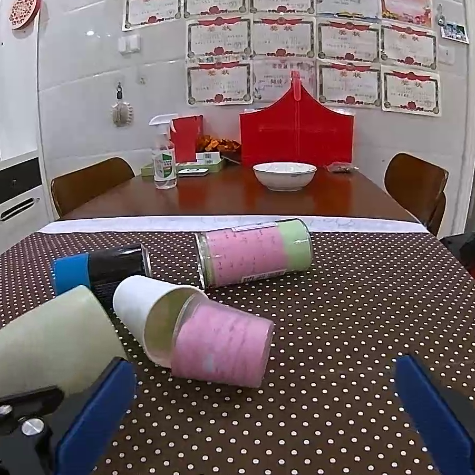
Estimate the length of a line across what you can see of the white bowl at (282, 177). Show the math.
Actual size ≈ 14.4 cm
Opposite edges: (256, 176), (312, 176)
Apparent size = 312 - 256 = 56 px
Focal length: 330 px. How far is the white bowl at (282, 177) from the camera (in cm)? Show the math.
Distance from the camera = focal length · actual size / apparent size = 330 · 14.4 / 56 = 84.9 cm
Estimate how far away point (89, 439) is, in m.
0.074
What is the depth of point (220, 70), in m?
1.172
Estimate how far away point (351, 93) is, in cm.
118.9
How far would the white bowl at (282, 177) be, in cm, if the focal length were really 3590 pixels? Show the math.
Distance from the camera = focal length · actual size / apparent size = 3590 · 14.4 / 56 = 923.1 cm
